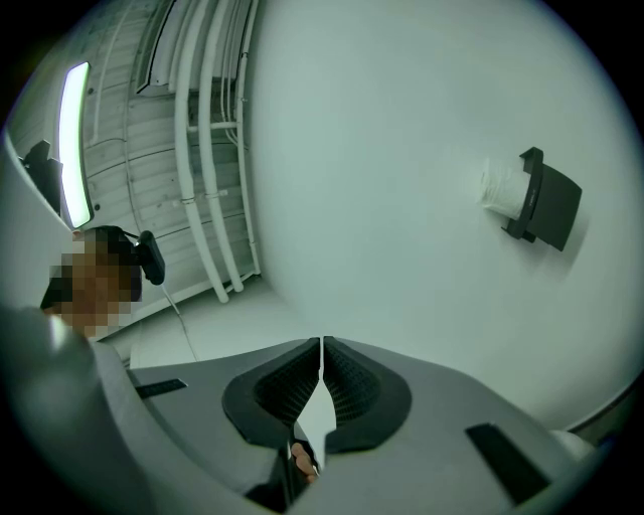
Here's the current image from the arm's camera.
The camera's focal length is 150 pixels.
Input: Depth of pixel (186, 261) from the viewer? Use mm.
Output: 1086 mm.
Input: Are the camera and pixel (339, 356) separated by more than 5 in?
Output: No.
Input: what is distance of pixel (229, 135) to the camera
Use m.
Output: 0.854 m.
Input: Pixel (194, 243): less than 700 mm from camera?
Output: No.
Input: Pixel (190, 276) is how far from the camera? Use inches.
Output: 44.9 in.
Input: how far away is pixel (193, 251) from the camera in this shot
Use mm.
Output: 1110 mm.
